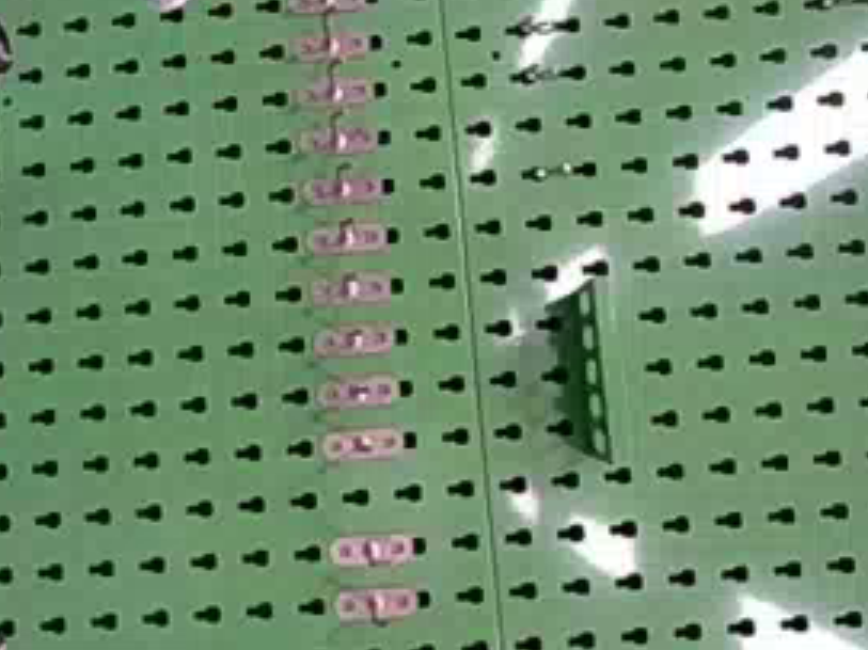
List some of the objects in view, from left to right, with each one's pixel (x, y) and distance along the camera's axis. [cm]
1. pink plastic bracket: [312, 49], 69.7 cm
2. pink plastic bracket: [328, 94], 69.0 cm
3. pink plastic bracket: [337, 142], 68.8 cm
4. pink plastic bracket: [341, 190], 68.4 cm
5. pink plastic bracket: [347, 238], 67.8 cm
6. pink plastic bracket: [347, 337], 66.7 cm
7. pink plastic bracket: [350, 392], 66.3 cm
8. pink plastic bracket: [350, 289], 67.3 cm
9. pink plastic bracket: [357, 446], 66.1 cm
10. pink plastic bracket: [373, 606], 64.8 cm
11. pink plastic bracket: [382, 549], 64.8 cm

